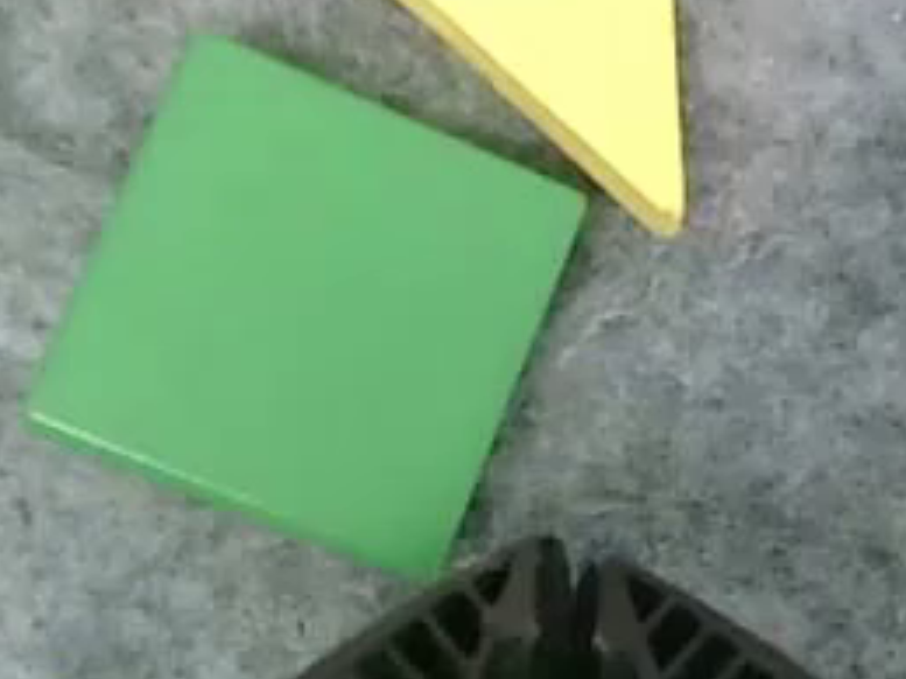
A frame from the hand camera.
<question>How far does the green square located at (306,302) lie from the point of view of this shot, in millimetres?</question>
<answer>The depth is 127 mm.</answer>
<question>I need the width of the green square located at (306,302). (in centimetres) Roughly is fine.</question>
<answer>About 3 cm, judging by the image.</answer>
